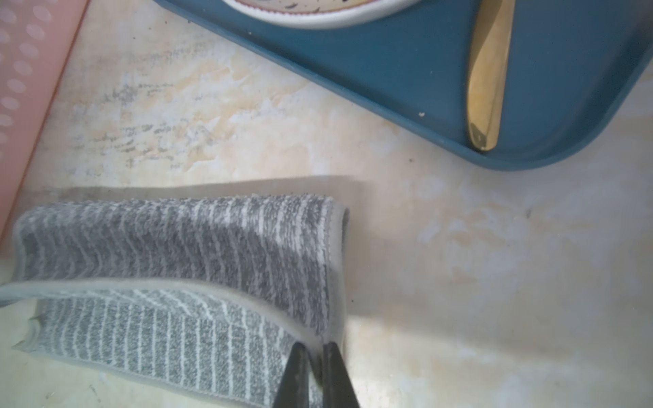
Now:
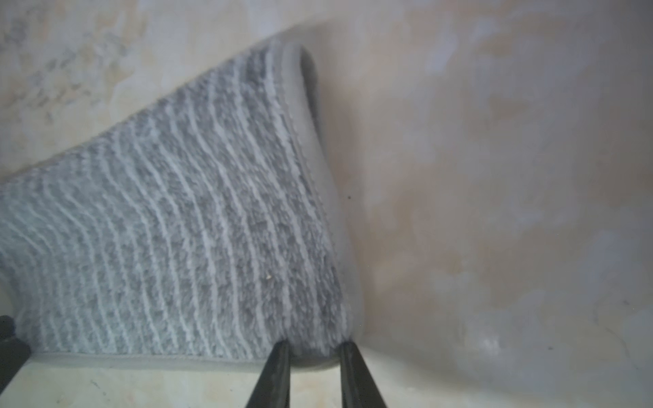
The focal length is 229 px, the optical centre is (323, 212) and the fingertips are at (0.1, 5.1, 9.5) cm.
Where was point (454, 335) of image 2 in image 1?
out of view
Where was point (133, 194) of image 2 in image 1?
[193, 249]
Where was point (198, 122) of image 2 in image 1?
[264, 229]
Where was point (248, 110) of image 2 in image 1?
[303, 240]
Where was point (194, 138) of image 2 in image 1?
[257, 236]
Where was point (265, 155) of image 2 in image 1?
[305, 266]
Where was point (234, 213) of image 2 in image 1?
[267, 289]
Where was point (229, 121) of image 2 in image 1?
[288, 240]
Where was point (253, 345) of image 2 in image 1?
[254, 389]
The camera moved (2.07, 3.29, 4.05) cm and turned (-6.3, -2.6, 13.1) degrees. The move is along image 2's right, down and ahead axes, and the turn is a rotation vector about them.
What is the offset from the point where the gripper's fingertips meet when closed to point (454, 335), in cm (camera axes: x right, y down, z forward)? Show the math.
In image 1: out of view, so can't triangulate
Depth by eye ≈ 8.8 cm
Right of the camera ≈ 5.1 cm
Down from the camera ≈ 4.4 cm
Offset = (right, down, depth) − fingertips = (5.1, 4.4, 8.8) − (0.1, 5.1, 9.5) = (5.0, -0.7, -0.7) cm
Between the fingers? no
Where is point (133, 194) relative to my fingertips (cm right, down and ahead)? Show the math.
In image 1: (193, 249)
Lens distortion: small
Corrected for the turn = (193, 249) rotated by (6.3, 2.6, -13.1) degrees = (217, 249)
Parallax in x = 217 − 133 = 84 px
Pixels from centre = 217 − 323 = -106 px
Depth = (focal length × move right − pixels from centre × move ahead) ÷ parallax = (229 × 2.07 − (-106) × 4.05) ÷ 84 = (474.03 − (-429.3)) ÷ 84 = 903.33 ÷ 84 = 10.8 cm
Right of the camera = (x − centre x) × depth ÷ focal length = (133 − 323) × 10.8 ÷ 229 = -9.0 cm
Down from the camera = (y − centre y) × depth ÷ focal length = (194 − 212) × 10.8 ÷ 229 = -0.8 cm
Offset = (right, down, depth) − fingertips = (-9.0, -0.8, 10.8) − (0.1, 5.1, 9.5) = (-9.1, -5.9, 1.3) cm
Between the fingers? no
